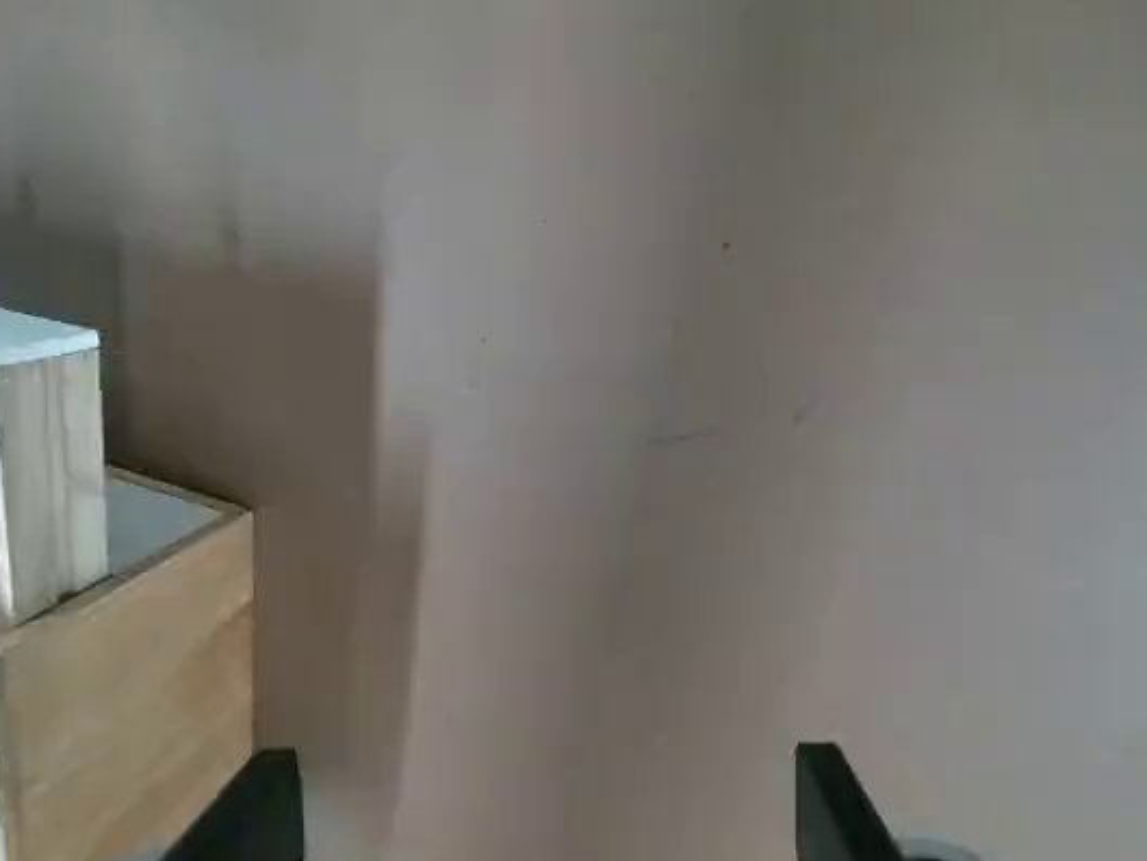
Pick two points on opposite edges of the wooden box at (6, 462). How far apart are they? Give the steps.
True size ≈ 16.7 cm
Endpoints: (6, 313), (6, 627)
Size in the image = 627 − 313 = 314 px
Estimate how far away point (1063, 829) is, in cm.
49.6
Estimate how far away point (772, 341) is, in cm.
45.6
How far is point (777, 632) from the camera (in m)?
0.510
